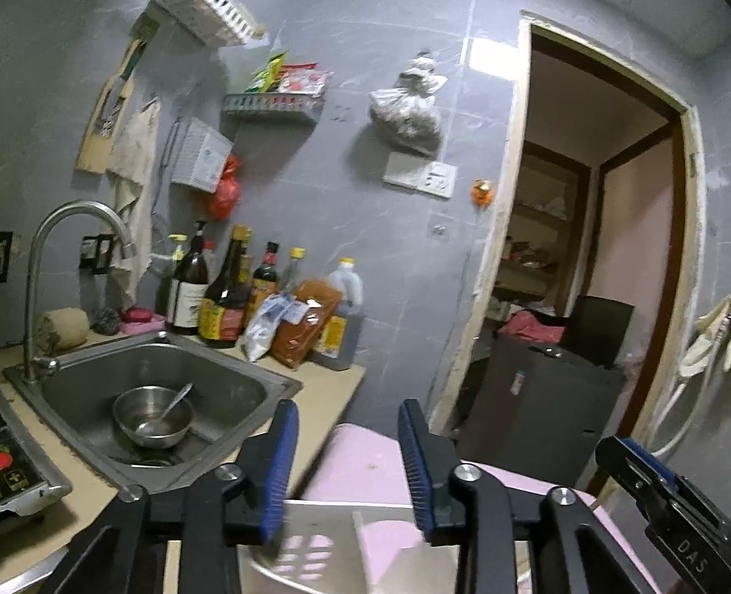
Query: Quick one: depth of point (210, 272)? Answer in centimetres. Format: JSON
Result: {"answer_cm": 73.4}
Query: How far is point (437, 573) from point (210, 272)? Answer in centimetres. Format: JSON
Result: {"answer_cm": 75.3}
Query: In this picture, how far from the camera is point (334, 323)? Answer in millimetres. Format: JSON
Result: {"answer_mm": 739}
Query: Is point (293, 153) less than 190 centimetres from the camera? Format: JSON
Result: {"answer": true}
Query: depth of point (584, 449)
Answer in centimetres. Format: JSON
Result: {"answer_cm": 110.1}
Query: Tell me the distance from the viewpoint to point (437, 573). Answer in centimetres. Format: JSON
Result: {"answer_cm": 15.7}
